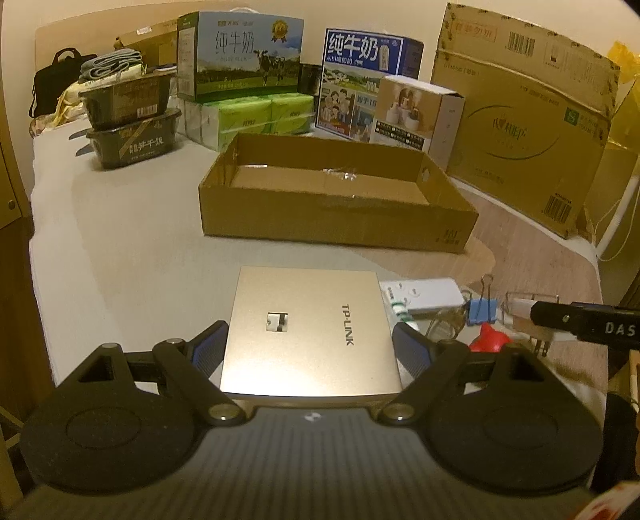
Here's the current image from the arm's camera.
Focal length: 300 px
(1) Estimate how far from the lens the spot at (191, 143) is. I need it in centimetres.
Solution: Looking through the camera, the spot at (191, 143) is about 60.0 cm away.
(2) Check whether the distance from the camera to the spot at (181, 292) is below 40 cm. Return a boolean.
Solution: True
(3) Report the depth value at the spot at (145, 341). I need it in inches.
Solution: The spot at (145, 341) appears at a camera distance of 8.8 in.
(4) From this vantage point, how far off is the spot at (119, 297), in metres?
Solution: The spot at (119, 297) appears at a camera distance of 0.254 m.
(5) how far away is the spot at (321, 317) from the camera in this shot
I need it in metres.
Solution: Relative to the camera, the spot at (321, 317) sits at a depth of 0.155 m.
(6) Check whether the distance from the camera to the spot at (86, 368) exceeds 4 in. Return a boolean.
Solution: False
